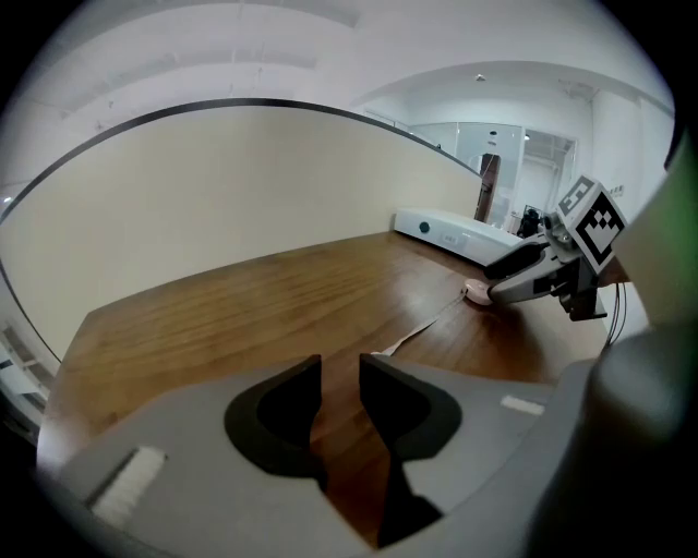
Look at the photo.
Q: Find the distance between the surface at (363, 427) and the camera.
A: ~8.5 cm
Q: How far is the surface at (266, 228) from where the picture was taken?
A: ~26.5 cm
Q: Camera-wise, the surface at (348, 174) or the surface at (223, 296), which is closer?
A: the surface at (223, 296)
Q: How far from the camera would you say the surface at (387, 347) is?
A: ~14.1 cm
Q: Measure the surface at (434, 358) to the surface at (266, 228), straight line.
A: ~30.1 cm
